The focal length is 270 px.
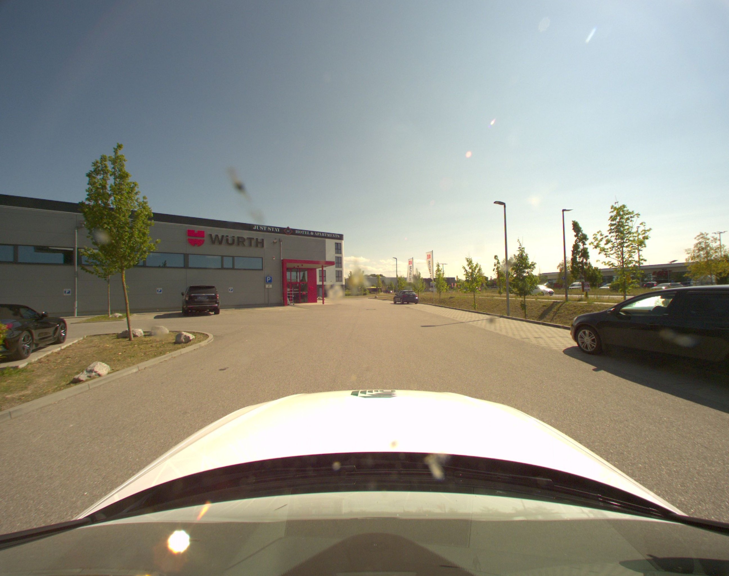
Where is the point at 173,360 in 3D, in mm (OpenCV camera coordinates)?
(-4447, 1657, 6202)

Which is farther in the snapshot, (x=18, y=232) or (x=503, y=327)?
(x=18, y=232)

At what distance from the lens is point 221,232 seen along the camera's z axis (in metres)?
23.1

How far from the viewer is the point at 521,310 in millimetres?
23222

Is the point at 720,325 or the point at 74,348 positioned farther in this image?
the point at 74,348

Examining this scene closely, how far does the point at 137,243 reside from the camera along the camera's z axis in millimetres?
8439

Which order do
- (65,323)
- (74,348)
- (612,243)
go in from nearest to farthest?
(74,348)
(65,323)
(612,243)

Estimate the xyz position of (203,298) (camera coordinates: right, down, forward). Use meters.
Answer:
(-10.33, 0.77, 16.98)

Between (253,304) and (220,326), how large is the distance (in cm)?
1262

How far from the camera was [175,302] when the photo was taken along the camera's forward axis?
2108 cm

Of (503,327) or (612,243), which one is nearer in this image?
(503,327)

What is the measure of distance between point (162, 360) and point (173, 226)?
19482 mm

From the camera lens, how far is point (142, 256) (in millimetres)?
8699

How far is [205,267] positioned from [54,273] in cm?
836

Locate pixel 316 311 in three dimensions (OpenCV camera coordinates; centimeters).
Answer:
(-366, 174, 1893)

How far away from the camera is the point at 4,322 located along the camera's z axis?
17.0 feet

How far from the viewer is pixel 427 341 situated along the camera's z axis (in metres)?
7.91

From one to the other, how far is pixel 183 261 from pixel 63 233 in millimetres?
6668

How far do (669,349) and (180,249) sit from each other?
26.3 metres

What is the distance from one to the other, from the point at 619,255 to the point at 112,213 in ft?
63.6

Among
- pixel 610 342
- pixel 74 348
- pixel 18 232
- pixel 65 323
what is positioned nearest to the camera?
pixel 610 342

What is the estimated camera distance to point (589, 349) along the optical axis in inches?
237

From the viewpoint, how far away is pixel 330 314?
17.1m
